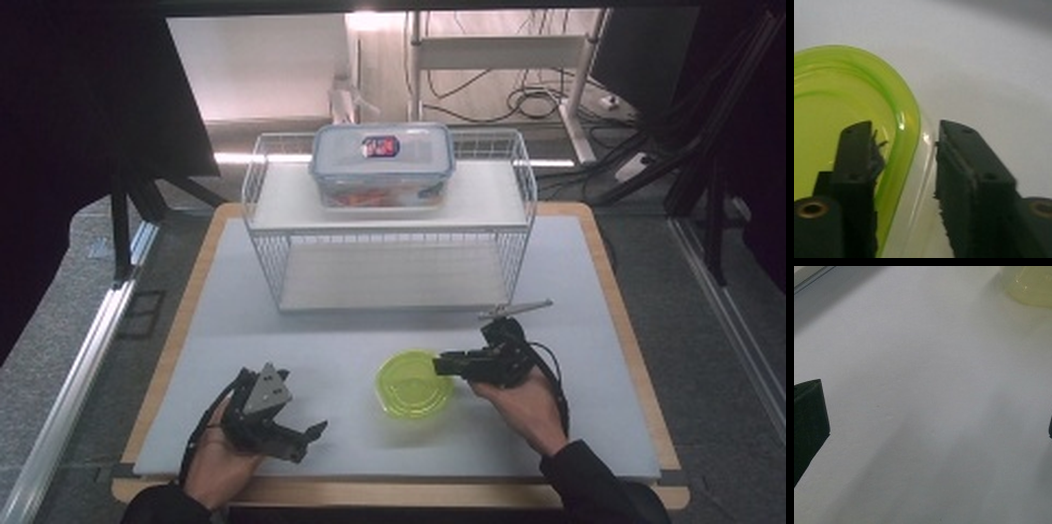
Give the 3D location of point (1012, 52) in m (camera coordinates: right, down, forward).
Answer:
(0.042, -0.037, 0.181)

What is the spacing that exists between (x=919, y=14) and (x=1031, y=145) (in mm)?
109

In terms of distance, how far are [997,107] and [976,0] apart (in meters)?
0.071

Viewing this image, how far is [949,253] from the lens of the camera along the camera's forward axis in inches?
5.86

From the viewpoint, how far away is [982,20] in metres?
0.198

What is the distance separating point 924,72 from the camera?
19.8 cm

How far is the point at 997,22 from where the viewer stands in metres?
0.193

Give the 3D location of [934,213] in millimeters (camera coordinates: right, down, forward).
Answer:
(5, 37, 159)

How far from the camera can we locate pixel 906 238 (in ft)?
0.520

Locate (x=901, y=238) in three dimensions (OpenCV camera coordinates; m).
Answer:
(-0.010, 0.048, 0.159)

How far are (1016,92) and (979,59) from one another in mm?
28

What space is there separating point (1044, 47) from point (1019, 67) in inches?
0.56

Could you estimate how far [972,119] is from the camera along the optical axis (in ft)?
0.569

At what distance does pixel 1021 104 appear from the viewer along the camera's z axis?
0.168 metres

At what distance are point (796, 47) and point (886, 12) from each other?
74 mm

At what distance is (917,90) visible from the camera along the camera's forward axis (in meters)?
0.194

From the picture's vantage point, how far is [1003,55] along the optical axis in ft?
0.600
